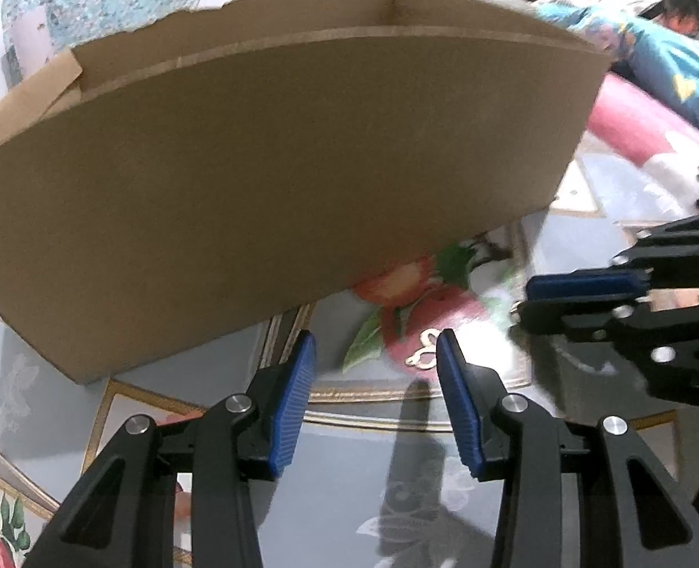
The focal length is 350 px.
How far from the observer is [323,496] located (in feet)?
0.35

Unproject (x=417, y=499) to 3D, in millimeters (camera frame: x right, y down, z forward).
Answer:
(22, 78, 106)

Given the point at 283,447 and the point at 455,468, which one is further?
the point at 455,468

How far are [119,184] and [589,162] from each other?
12.17 inches

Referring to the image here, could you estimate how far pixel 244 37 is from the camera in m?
0.22

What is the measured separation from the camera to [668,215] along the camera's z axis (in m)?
0.18

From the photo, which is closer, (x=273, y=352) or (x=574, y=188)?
(x=273, y=352)

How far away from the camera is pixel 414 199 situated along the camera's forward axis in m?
0.13

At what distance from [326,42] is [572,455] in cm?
11.5

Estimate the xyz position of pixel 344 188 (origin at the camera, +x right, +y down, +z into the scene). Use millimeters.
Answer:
(-2, -32, 112)

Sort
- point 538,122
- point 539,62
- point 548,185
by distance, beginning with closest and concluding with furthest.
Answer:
point 539,62
point 538,122
point 548,185

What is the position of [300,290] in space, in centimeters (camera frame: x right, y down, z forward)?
(-2.1, 0.3, 14.7)

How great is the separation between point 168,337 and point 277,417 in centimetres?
7.6

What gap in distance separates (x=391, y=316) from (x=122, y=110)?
0.427 ft

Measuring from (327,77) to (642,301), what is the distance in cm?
15.1

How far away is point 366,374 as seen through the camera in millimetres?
138

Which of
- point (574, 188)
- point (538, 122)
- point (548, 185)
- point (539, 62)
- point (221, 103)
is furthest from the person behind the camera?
point (574, 188)

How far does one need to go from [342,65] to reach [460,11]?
0.664 ft

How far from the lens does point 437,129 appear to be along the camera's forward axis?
0.11 metres

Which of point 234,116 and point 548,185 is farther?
point 548,185

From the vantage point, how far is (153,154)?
73mm

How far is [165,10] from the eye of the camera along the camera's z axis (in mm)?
1189

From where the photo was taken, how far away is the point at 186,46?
0.20 m
